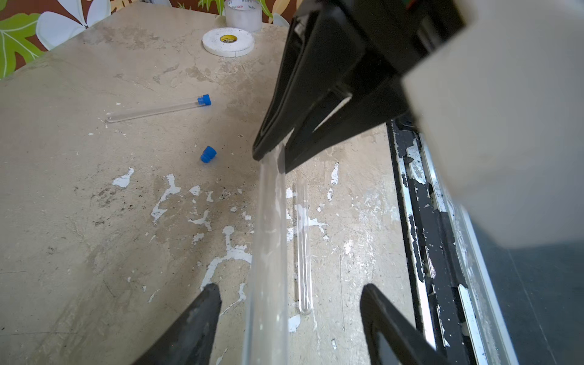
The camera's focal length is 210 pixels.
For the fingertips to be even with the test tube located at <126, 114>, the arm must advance 11.4 inches.
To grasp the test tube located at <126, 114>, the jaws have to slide left.
